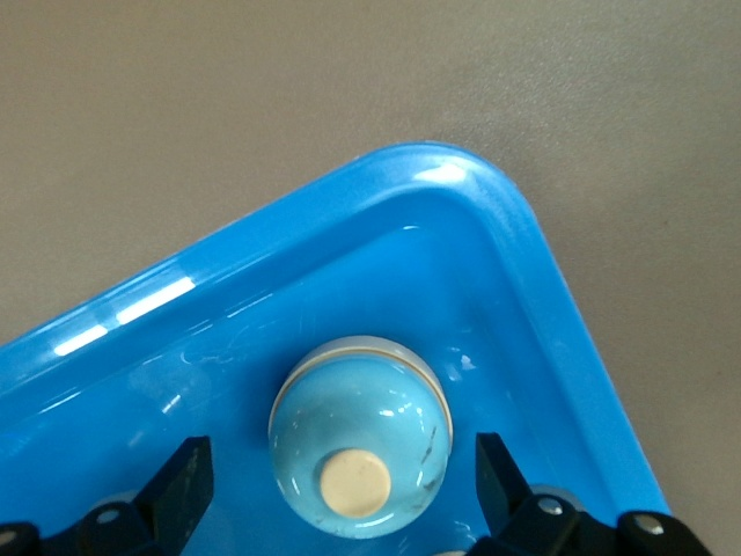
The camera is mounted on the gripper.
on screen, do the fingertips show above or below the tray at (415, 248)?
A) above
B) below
B)

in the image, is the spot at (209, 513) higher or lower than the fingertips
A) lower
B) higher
A)

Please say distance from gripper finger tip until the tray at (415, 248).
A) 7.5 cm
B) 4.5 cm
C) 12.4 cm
A)

